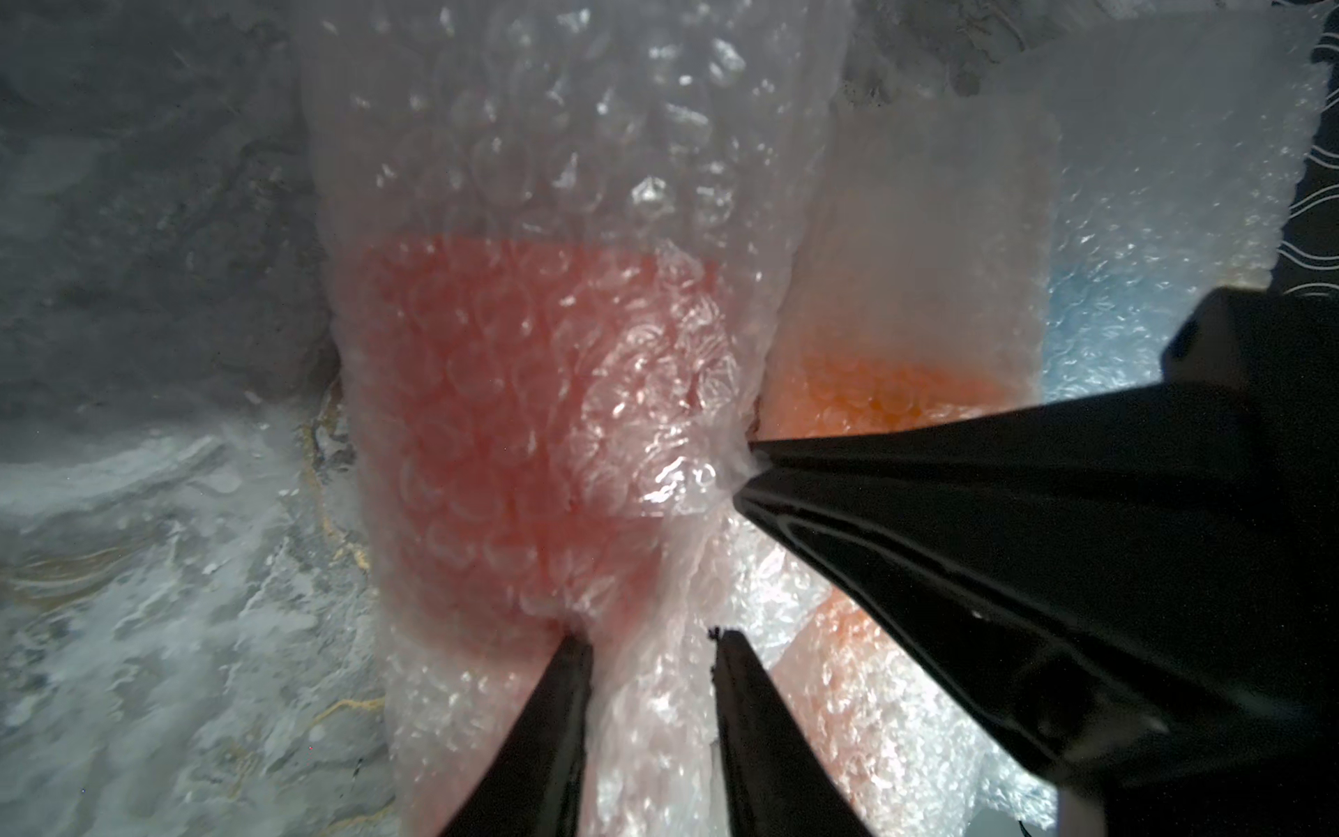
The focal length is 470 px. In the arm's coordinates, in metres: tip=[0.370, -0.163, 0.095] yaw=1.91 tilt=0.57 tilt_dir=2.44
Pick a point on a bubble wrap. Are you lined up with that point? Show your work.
Bubble wrap: at (1183, 100)
Going straight down, the gripper lands at: (546, 510)
Error right in the image ≈ 0.223 m
Error up in the image ≈ 0.136 m
Image right, in the arm's axes = (cos(yaw), sin(yaw)) = (cos(1.91), sin(1.91)) = (-0.333, 0.943)
Image up, in the arm's axes = (-sin(yaw), cos(yaw)) = (-0.943, -0.333)
Move = error right * image right + error up * image up = 0.223 * (-0.333, 0.943) + 0.136 * (-0.943, -0.333) = (-0.203, 0.165) m
Target = tip + move = (0.370, -0.163) + (-0.203, 0.165) = (0.167, 0.002) m
Length of the move = sqrt((-0.203)^2 + 0.165^2) = 0.262 m
Lined up (within 0.02 m)? 0.262 >= 0.02, so no
